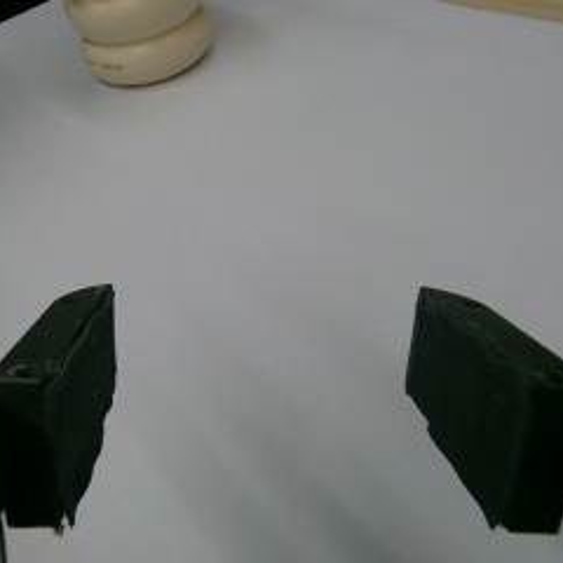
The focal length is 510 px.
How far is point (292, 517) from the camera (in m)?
0.167
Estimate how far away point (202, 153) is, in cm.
31.1
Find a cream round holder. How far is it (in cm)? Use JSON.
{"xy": [146, 36], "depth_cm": 35.3}
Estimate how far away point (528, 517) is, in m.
0.072
